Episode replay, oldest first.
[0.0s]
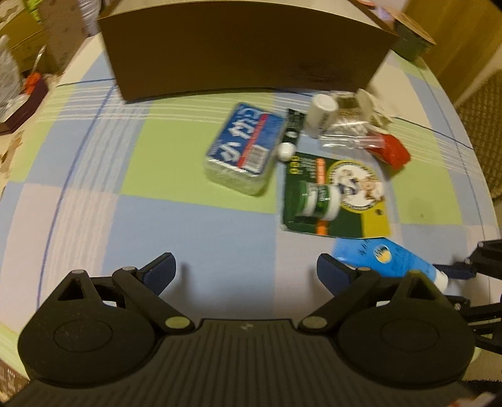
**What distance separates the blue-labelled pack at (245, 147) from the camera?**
19.6 centimeters

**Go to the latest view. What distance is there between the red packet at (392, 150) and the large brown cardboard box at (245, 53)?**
19.3 centimeters

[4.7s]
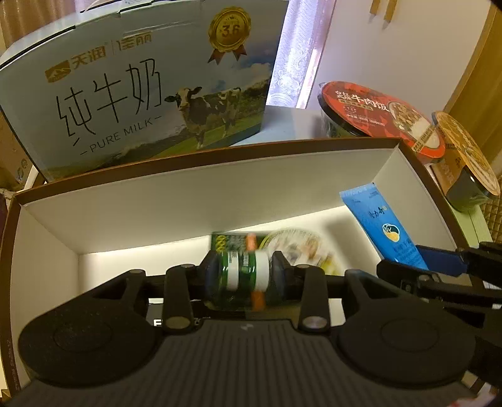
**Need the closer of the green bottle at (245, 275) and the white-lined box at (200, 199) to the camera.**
the green bottle

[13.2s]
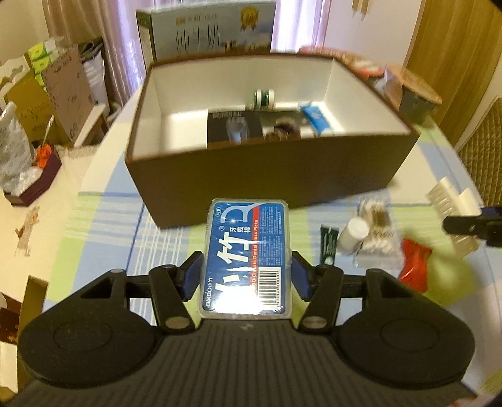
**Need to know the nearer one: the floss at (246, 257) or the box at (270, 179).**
the floss

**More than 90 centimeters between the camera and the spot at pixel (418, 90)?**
nope

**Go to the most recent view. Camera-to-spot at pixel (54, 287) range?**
21.0 centimeters

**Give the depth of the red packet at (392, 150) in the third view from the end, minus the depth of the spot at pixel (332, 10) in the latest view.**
-68.2 centimeters

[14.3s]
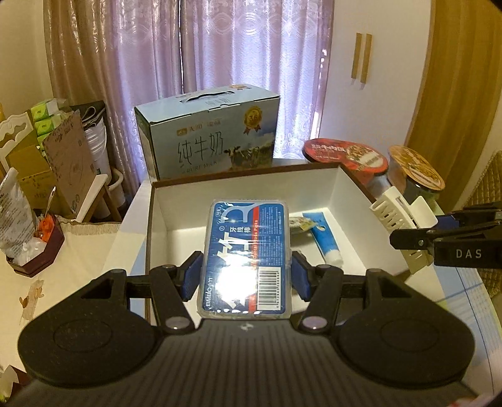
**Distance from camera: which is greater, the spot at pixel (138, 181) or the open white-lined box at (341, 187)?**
the spot at pixel (138, 181)

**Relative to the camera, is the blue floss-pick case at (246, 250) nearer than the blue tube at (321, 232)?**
yep

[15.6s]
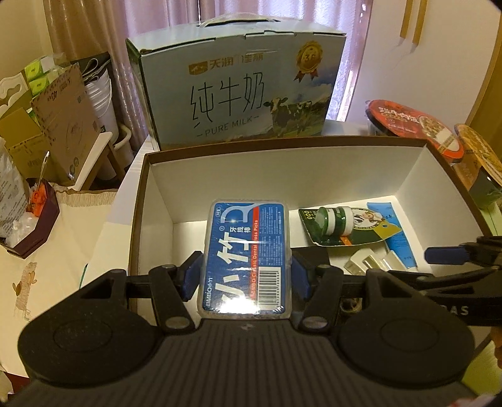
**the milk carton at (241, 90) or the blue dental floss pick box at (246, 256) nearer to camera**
the blue dental floss pick box

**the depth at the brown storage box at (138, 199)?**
16.5 centimeters

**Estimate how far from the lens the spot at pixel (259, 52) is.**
21.1 centimeters

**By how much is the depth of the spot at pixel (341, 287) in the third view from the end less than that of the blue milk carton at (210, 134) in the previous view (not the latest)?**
31.9 centimeters

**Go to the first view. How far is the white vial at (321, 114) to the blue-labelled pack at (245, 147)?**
9.0 centimeters

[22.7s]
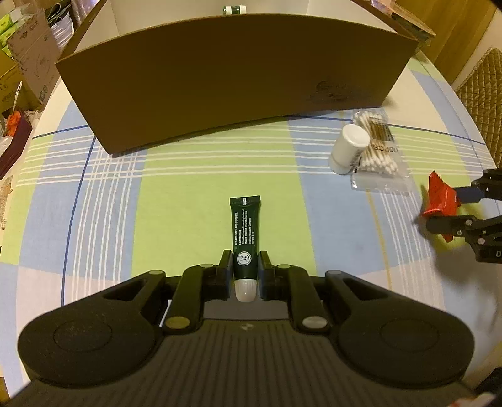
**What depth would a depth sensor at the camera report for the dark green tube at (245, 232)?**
16.4 centimeters

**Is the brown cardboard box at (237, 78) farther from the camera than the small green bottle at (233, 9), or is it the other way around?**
the small green bottle

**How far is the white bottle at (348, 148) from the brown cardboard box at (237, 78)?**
10.9 centimeters

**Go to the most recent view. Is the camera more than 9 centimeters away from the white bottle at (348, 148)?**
yep

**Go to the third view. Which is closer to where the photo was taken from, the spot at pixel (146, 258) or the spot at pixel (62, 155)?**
the spot at pixel (146, 258)

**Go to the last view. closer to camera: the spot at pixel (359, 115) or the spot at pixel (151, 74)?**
the spot at pixel (151, 74)

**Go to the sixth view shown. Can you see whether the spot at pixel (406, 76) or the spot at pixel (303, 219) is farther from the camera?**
the spot at pixel (406, 76)

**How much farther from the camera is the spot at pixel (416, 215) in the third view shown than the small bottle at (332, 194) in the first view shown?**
11.9 centimeters

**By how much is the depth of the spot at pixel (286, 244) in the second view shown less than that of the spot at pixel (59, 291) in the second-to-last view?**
22.7 centimeters

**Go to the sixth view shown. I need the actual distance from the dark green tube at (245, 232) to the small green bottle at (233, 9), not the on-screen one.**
30.4 centimeters

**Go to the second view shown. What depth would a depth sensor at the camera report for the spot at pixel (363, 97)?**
26.6 centimeters

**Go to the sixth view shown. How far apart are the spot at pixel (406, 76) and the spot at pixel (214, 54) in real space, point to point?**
38.4 centimeters

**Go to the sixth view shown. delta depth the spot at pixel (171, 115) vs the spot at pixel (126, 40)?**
7.7 centimeters

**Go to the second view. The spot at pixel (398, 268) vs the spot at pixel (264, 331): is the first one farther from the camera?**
yep

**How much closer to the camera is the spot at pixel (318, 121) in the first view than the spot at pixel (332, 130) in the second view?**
3.4 centimeters

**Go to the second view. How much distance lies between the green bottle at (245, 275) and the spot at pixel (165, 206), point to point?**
8.5 centimeters

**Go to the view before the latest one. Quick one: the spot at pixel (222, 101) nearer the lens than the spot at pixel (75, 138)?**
yep

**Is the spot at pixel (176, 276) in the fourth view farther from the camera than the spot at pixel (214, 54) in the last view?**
nope

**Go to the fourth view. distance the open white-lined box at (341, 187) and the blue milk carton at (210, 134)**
26.3 centimeters

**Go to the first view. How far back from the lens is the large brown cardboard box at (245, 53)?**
21.4 centimeters

